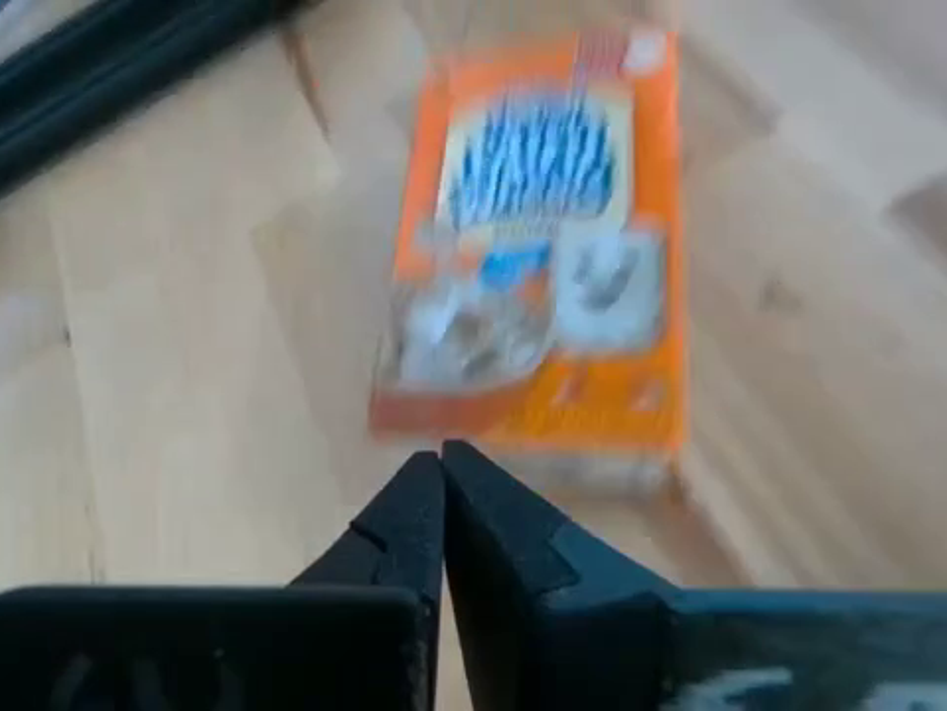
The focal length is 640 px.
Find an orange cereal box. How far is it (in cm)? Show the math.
Pixel: (531, 364)
Edges: (398, 229), (682, 245)
Apparent size = sqrt((682 - 398)**2 + (245 - 229)**2) = 284 px
Physical size ~ 7.2 cm
Depth = focal length * physical size / apparent size = 640 * 7.2 / 284 = 16.2 cm
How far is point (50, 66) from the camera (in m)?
0.329
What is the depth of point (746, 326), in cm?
18.0
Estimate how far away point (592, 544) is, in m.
0.069
